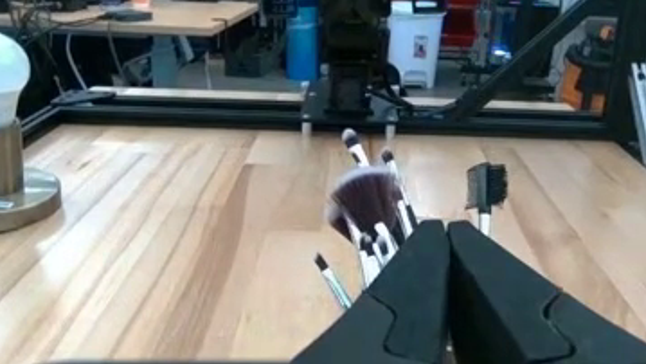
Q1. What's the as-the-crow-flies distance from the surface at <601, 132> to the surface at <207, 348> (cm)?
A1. 60.6 centimeters

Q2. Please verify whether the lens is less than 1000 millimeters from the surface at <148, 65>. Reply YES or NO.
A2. NO

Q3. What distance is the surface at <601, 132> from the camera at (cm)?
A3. 74.9 centimeters

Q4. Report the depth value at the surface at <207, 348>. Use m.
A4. 0.378 meters

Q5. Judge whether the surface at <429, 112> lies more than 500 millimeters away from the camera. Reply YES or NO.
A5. YES

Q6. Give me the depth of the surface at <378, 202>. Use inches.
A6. 11.7 inches

